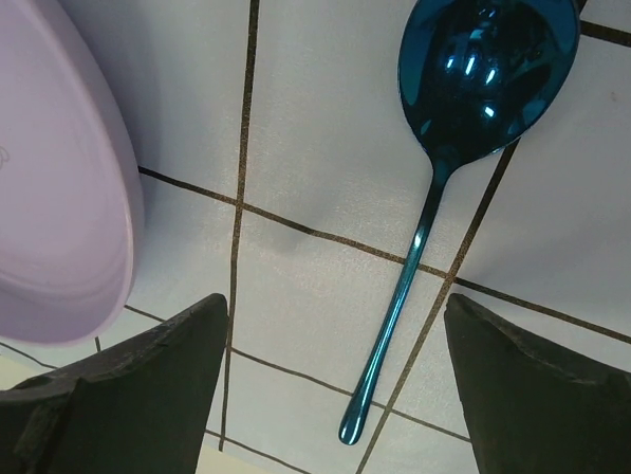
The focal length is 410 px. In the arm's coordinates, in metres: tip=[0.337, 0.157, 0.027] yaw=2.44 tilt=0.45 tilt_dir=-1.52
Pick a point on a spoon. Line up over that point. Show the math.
Spoon: pixel (483, 64)
Going straight down, the gripper lands at: (346, 278)
Gap right in the picture ≈ 0.037 m
Gap up in the picture ≈ 0.081 m
Picture right, in the arm's axes = (cos(yaw), sin(yaw)) = (cos(2.44), sin(2.44)) = (-0.764, 0.645)
Picture up, in the arm's axes = (-sin(yaw), cos(yaw)) = (-0.645, -0.764)
Move = gap right · picture right + gap up · picture up = 0.037 · (-0.764, 0.645) + 0.081 · (-0.645, -0.764) = (-0.081, -0.038) m
Goal = tip + move = (0.337, 0.157) + (-0.081, -0.038) = (0.256, 0.119) m
Length of the move = √((-0.081)² + (-0.038)²) = 0.089 m
Lined up already (within 0.02 m)? 0.089 ≥ 0.02, so no
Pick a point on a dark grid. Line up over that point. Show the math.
Dark grid: pixel (594, 31)
Going straight down, the gripper lands at: (346, 278)
Gap right in the picture ≈ 0.061 m
Gap up in the picture ≈ 0.088 m
Picture right, in the arm's axes = (cos(yaw), sin(yaw)) = (cos(2.44), sin(2.44)) = (-0.764, 0.645)
Picture up, in the arm's axes = (-sin(yaw), cos(yaw)) = (-0.645, -0.764)
Move = gap right · picture right + gap up · picture up = 0.061 · (-0.764, 0.645) + 0.088 · (-0.645, -0.764) = (-0.103, -0.028) m
Goal = tip + move = (0.337, 0.157) + (-0.103, -0.028) = (0.234, 0.129) m
Length of the move = √((-0.103)² + (-0.028)²) = 0.107 m
Lined up already (within 0.02 m)? 0.107 ≥ 0.02, so no
